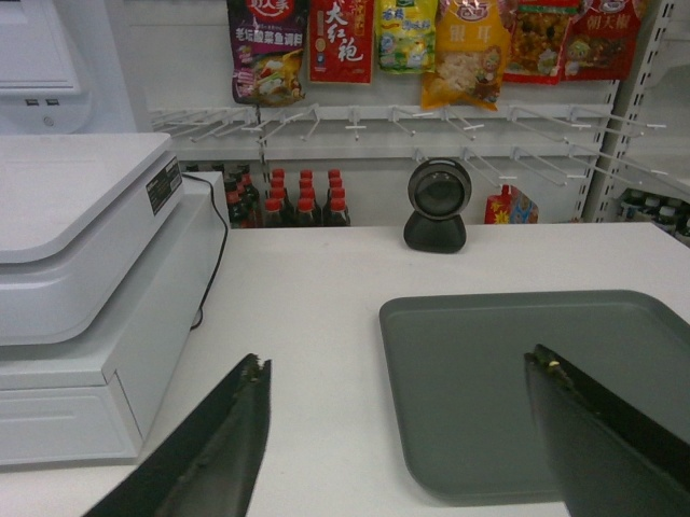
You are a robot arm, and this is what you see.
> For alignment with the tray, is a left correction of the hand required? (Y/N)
N.
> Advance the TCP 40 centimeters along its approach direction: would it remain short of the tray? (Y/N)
N.
